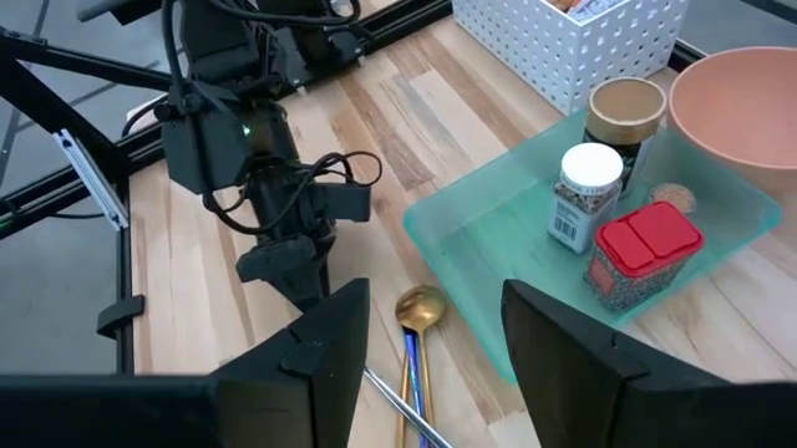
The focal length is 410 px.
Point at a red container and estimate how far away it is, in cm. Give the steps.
Position in the image: (649, 242)
Edge pixels: (591, 285), (687, 221)
Apparent span = √((687 − 591)² + (285 − 221)²) = 115 px
Real span ≈ 9.2 cm
Depth = focal length × real span ÷ apparent span = 410 × 9.2 ÷ 115 = 32.8 cm
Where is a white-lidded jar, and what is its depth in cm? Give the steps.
Position in the image: (588, 187)
Edge pixels: (554, 187), (612, 206)
Apparent span = √((612 − 554)² + (206 − 187)²) = 61 px
Real span ≈ 4.9 cm
Depth = focal length × real span ÷ apparent span = 410 × 4.9 ÷ 61 = 32.9 cm
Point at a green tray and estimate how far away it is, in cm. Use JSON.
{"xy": [477, 225], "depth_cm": 44.3}
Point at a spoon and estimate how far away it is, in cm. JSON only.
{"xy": [421, 303], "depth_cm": 40.1}
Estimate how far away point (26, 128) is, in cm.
255.6
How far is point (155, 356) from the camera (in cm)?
45.1
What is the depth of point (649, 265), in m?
0.297
